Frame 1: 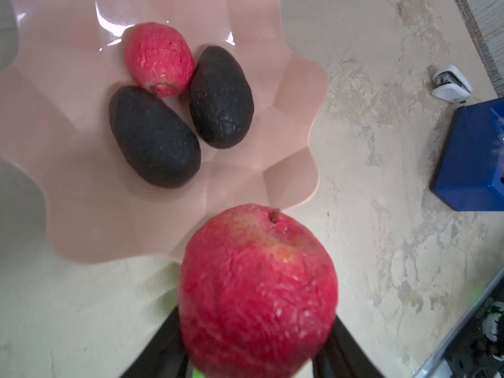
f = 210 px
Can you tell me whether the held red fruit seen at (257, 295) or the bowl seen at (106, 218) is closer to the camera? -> Closer: the held red fruit
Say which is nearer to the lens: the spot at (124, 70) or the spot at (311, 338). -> The spot at (311, 338) is the nearer one.
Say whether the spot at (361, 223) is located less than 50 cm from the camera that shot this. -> Yes
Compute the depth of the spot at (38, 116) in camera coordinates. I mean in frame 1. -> About 15.1 cm.
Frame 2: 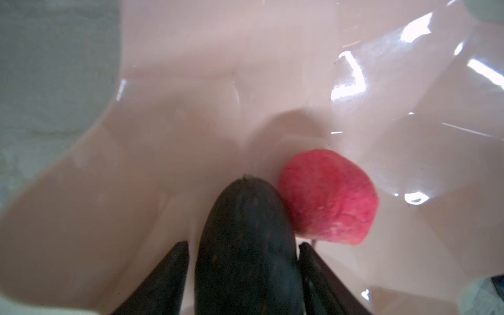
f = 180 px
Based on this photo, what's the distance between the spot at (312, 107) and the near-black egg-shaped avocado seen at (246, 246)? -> About 8.0 cm.
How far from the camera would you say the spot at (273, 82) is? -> Maybe 9.0 cm.
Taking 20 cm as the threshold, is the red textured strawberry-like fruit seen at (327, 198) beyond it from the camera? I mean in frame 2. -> No
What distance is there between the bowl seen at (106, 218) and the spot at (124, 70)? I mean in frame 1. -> Roughly 12.7 cm in a straight line.
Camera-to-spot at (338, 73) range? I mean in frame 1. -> 28.3 cm, roughly.
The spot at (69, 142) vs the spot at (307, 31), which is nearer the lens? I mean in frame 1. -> The nearer one is the spot at (69, 142).
